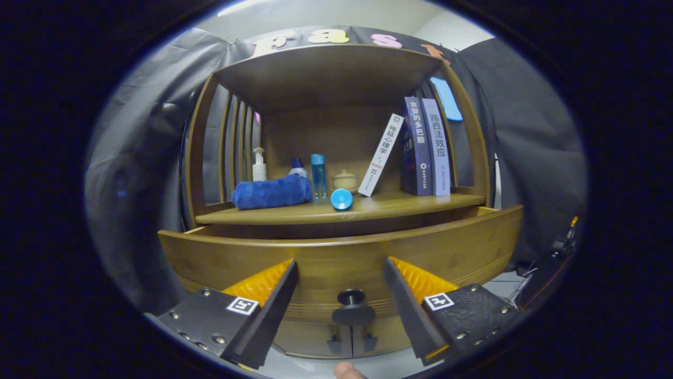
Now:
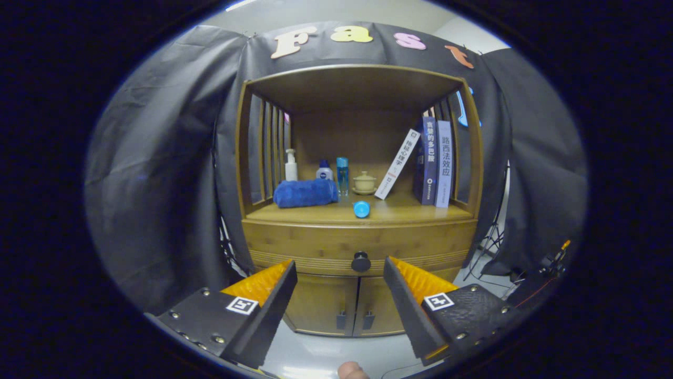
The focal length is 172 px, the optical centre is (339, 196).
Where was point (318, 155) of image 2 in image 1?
[291, 156]
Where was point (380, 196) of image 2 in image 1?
[365, 192]
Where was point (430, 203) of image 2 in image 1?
[427, 193]
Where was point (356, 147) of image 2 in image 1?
[333, 146]
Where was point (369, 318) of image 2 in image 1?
[371, 341]
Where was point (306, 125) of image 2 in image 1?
[278, 125]
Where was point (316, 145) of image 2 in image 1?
[288, 146]
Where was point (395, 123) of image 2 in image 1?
[374, 118]
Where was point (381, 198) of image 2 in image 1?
[367, 195]
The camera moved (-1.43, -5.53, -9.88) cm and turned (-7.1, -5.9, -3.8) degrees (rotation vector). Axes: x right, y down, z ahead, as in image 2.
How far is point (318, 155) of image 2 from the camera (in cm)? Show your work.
Same point in image 1: (291, 156)
Lens distortion: too large to triangulate
Depth ≈ 64.7 cm
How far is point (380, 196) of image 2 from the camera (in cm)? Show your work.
Same point in image 1: (365, 192)
Lens distortion: small
With the camera's turn undone = (365, 192) rotated by (7.1, 5.9, 3.8) degrees = (385, 173)
Disparity in y = 173 − 196 = -23 px
Pixels from centre = 173 − 196 = -23 px
Depth = (focal length × move down − pixels from centre × move ahead) ÷ disparity = (172 × (-5.53) − (-23) × (-9.88)) ÷ (-23) = (-951.16 − 227.24) ÷ (-23) = -1178.4 ÷ (-23) = 51.2 cm
